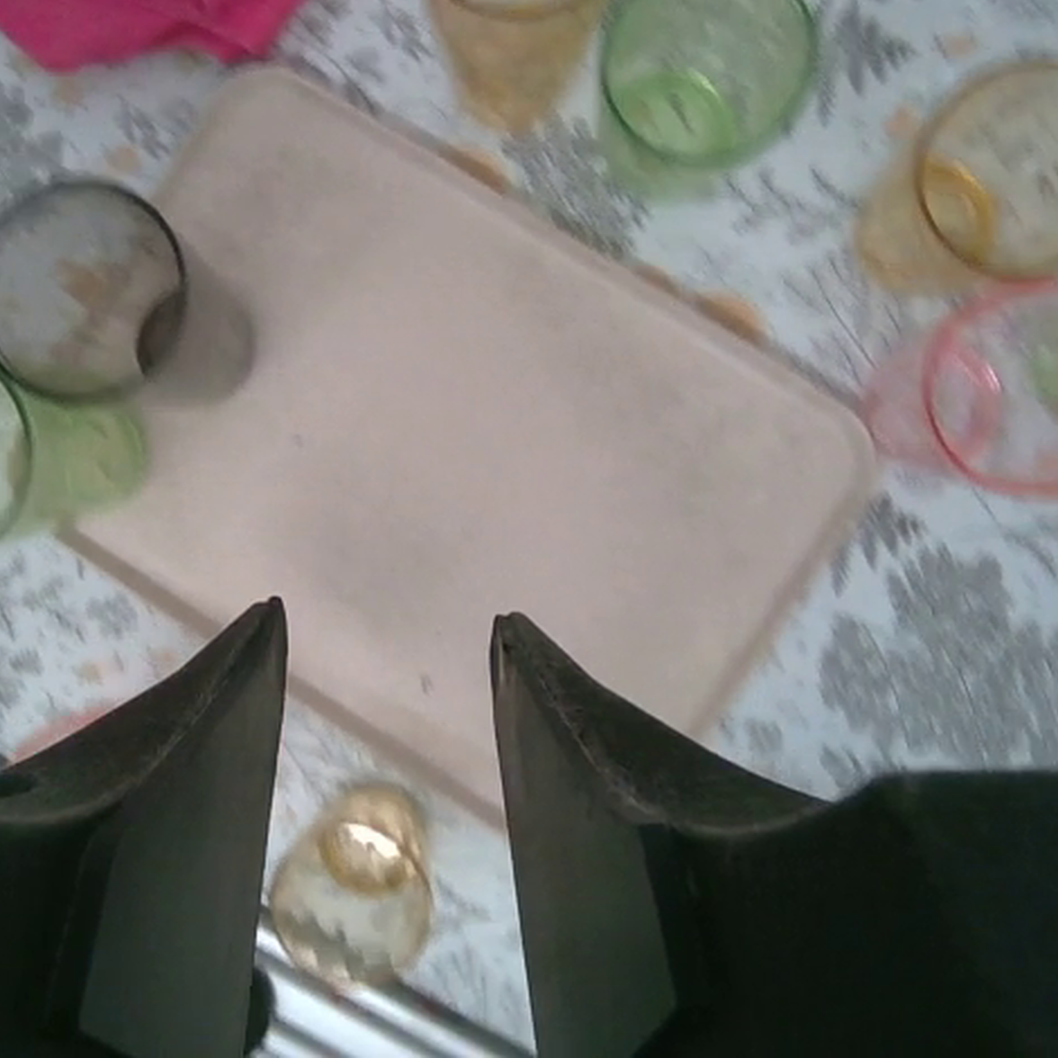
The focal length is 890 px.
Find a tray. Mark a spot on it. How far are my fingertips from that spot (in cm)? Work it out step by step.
Where the fingertips would meet: at (388, 628), depth ≈ 14.9 cm
Tray: at (530, 428), depth ≈ 44.6 cm
Forward = object depth - fingertip depth = 44.6 - 14.9 = 29.7 cm
Right of the fingertips ≈ 6.8 cm
Down from the fingertips ≈ -6.2 cm
Straight-line distance = sqrt(forward^2 + right^2 + down^2) = sqrt(29.7^2 + 6.8^2 + (-6.2)^2) = 31.1 cm
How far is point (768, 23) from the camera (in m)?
0.373
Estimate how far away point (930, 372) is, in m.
0.428
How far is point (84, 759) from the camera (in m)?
0.083
